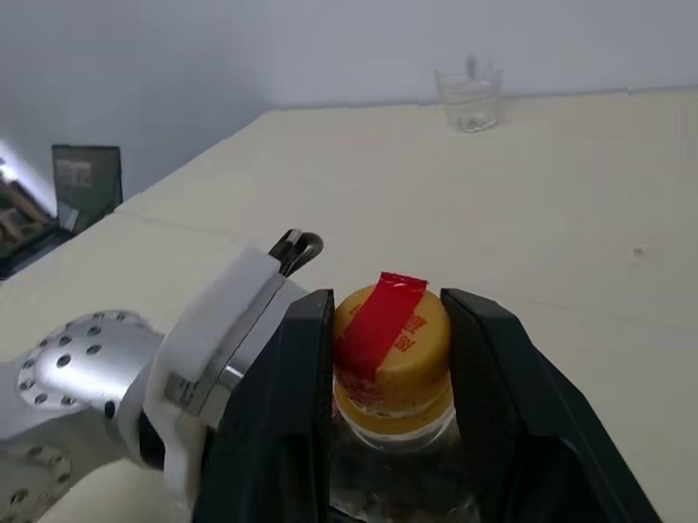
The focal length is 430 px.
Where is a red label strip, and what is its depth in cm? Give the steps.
Location: (366, 340)
Edge pixels: (348, 372), (404, 277)
Size in the image = √((404 - 348)² + (372 - 277)²) = 110 px
True size ≈ 2.4 cm
Distance = focal length × true size / size in the image = 430 × 2.4 / 110 = 9.4 cm
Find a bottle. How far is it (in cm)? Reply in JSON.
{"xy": [390, 418], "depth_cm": 9.4}
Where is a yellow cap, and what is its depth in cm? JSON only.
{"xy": [408, 392], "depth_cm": 8.6}
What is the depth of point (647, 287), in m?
0.281
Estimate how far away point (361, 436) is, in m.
0.107
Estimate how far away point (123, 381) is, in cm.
17.7
